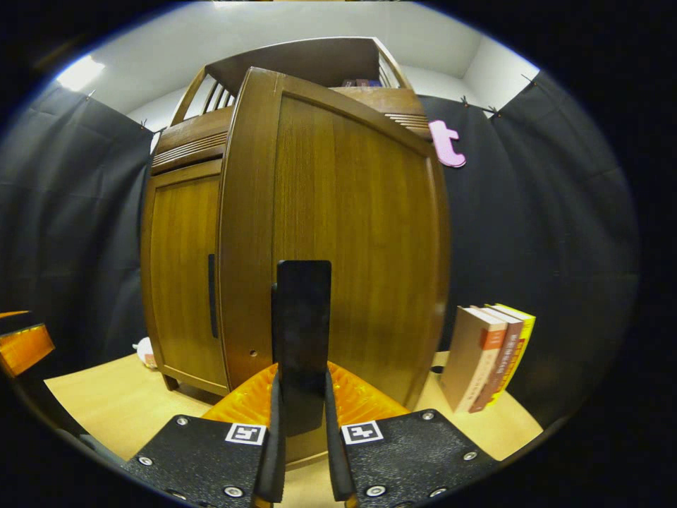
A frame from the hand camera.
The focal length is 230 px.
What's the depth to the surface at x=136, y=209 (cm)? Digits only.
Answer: 84.3
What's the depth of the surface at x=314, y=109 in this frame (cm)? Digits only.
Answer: 19.2
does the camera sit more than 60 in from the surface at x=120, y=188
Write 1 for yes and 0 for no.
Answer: 0
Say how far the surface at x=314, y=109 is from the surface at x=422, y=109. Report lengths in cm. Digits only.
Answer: 25.3
